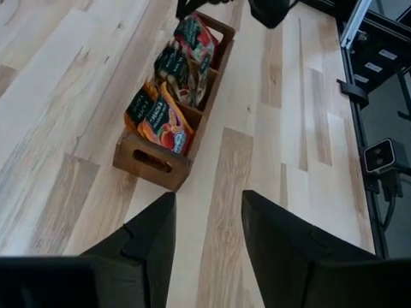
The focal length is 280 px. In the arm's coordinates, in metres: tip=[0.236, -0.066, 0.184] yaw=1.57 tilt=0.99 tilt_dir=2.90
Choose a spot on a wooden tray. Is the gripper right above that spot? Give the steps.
Wooden tray: at (145, 158)
Where the gripper would land: (127, 284)
Gap right in the picture ~ -0.001 m
Gap up in the picture ~ 0.113 m
Picture right, in the arm's axes = (cos(yaw), sin(yaw)) = (cos(1.57), sin(1.57)) = (0.001, 1.000)
Picture up, in the arm's axes = (-sin(yaw), cos(yaw)) = (-1.000, 0.001)
Move = gap right * picture right + gap up * picture up = -0.001 * (0.001, 1.000) + 0.113 * (-1.000, 0.001) = (-0.113, -0.001) m
Target = tip + move = (0.236, -0.066) + (-0.113, -0.001) = (0.123, -0.067) m
Length of the move = sqrt((-0.113)**2 + (-0.001)**2) = 0.113 m
Lined up (within 0.02 m)? 0.113 >= 0.02, so no
